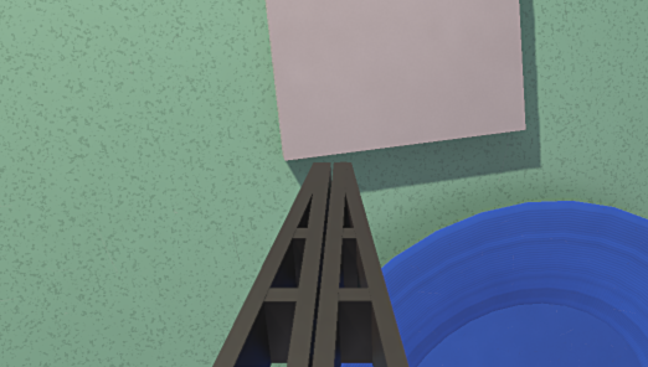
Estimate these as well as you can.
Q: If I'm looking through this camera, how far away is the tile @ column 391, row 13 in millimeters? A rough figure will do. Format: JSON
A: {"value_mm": 226}
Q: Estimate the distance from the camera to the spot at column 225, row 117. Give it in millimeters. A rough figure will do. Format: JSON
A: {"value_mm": 233}
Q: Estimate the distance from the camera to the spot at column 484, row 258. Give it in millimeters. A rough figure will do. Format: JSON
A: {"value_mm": 248}
